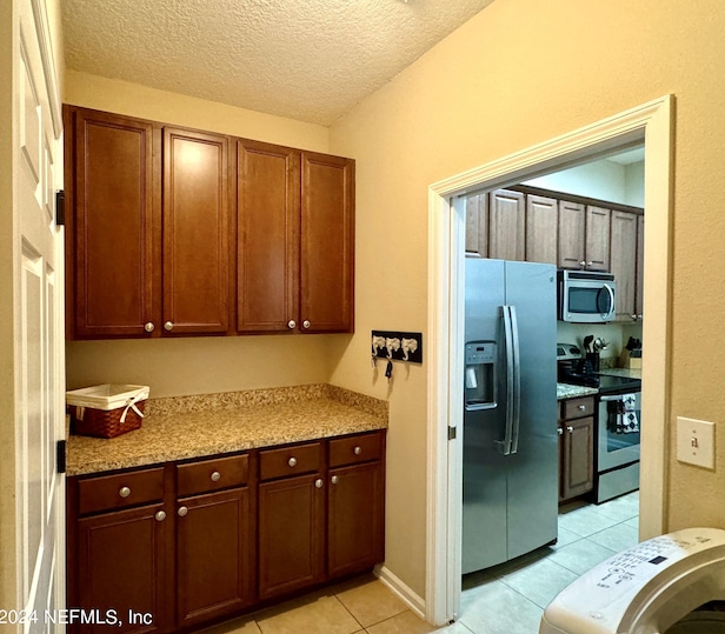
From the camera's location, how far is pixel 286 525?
216cm

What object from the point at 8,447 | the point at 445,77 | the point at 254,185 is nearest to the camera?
the point at 8,447

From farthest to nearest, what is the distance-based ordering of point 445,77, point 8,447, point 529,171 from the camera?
point 445,77
point 529,171
point 8,447

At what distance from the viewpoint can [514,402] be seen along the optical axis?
247cm

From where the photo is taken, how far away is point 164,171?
215cm

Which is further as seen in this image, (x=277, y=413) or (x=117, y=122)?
(x=277, y=413)

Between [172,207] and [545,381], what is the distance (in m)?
2.35

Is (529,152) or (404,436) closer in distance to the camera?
(529,152)

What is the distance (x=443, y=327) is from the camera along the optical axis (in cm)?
204

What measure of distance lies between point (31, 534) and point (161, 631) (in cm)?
146

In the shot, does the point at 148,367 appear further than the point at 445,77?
Yes

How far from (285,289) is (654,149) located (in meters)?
1.82

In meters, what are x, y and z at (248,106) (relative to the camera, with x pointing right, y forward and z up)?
(-0.70, 2.66, 1.30)

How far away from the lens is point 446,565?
2.08m

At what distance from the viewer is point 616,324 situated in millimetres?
4267

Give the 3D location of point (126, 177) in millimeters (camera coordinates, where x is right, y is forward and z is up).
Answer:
(-1138, 2068, 675)

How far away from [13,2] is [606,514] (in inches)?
158

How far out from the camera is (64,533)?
1.58m

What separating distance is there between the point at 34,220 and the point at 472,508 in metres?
2.30

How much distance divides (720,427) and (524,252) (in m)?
2.13

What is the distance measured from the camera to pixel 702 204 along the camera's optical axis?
45.0 inches

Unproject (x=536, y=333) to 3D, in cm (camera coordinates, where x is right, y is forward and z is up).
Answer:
(105, 262, -10)

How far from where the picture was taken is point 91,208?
1992 mm
